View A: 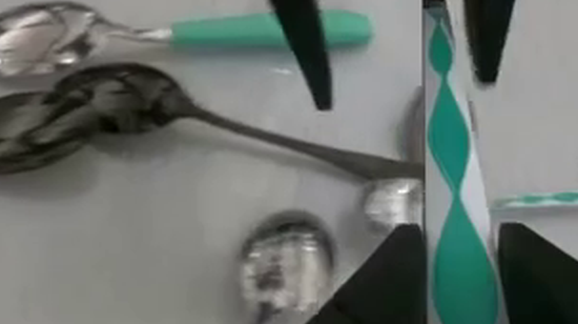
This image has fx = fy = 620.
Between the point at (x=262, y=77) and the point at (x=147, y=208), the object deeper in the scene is the point at (x=262, y=77).
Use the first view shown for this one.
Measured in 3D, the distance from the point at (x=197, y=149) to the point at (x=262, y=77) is 5.5 cm.
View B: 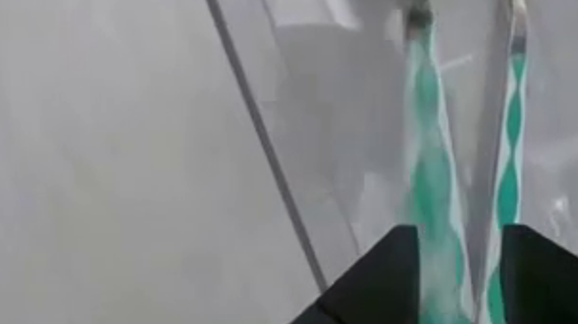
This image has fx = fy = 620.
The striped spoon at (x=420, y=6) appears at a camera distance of 21.3 cm.
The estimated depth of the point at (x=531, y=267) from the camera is 8.4 cm.
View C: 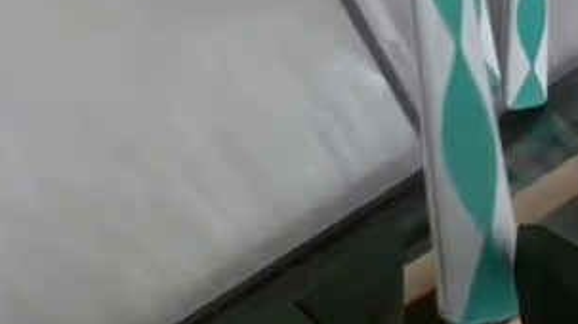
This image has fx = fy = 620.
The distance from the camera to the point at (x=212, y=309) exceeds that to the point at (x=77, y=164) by 3.1 cm.
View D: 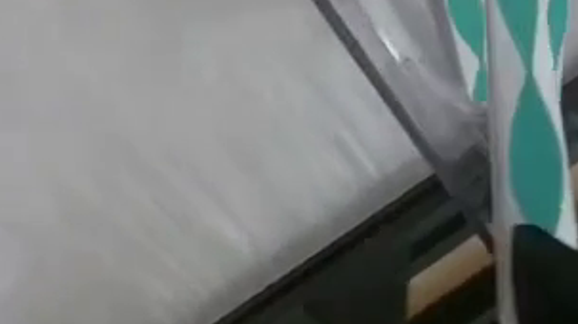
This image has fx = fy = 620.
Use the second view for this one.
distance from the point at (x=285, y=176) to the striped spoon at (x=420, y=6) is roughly 7.9 cm
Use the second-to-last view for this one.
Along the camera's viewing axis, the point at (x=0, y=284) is 21.8 cm out.
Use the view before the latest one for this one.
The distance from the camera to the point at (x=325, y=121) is 20.3 cm.
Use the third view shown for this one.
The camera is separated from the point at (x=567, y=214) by 21.8 cm.
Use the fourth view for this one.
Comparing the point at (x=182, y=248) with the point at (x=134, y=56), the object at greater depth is the point at (x=182, y=248).
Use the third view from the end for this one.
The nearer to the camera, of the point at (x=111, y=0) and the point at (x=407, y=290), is the point at (x=407, y=290).
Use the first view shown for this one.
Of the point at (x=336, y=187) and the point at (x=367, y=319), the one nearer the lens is the point at (x=367, y=319).
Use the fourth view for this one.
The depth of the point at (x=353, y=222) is 22.0 cm.
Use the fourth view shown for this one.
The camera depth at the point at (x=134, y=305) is 22.5 cm.
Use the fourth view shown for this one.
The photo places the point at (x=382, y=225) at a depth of 21.8 cm.
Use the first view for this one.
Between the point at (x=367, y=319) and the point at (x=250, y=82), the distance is 25.1 cm.
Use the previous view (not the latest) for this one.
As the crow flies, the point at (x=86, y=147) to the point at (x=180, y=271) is 5.5 cm.
